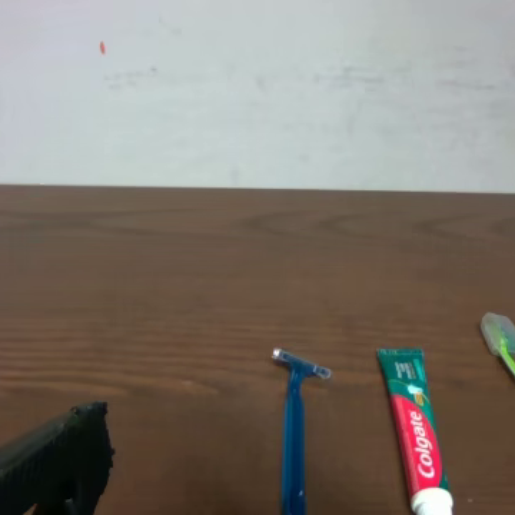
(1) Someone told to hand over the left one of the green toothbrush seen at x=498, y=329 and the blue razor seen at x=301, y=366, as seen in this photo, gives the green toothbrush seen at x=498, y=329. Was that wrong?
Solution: Yes
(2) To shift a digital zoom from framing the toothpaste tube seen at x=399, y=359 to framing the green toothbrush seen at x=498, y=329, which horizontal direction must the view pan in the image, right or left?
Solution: Right
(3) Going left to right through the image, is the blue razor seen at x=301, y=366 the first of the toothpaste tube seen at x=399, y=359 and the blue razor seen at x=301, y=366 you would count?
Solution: Yes
